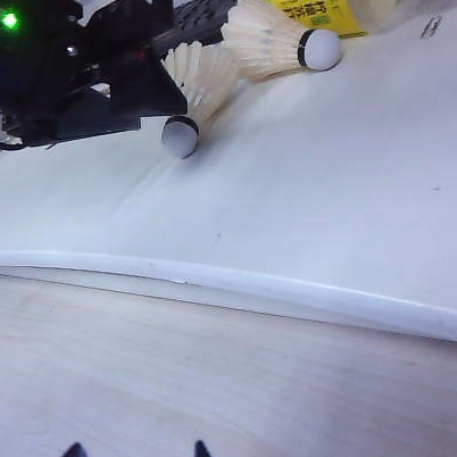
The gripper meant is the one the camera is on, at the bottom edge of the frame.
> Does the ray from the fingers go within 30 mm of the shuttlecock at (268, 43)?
no
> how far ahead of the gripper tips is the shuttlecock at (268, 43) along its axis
Around 338 mm to go.
